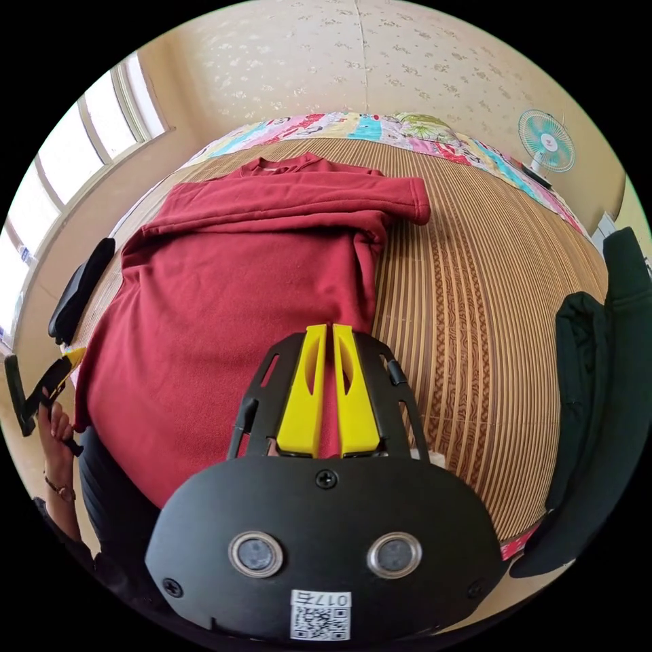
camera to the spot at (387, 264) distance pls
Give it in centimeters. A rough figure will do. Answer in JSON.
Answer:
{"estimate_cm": 22}
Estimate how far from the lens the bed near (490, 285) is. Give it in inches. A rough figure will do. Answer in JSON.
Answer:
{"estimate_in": 8}
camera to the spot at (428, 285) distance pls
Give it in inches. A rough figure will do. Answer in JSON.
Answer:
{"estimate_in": 8}
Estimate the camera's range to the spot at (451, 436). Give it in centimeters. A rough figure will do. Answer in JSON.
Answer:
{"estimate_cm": 14}
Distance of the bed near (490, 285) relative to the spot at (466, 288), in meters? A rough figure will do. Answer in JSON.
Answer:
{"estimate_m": 0.05}
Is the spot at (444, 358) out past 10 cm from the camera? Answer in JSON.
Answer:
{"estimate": true}
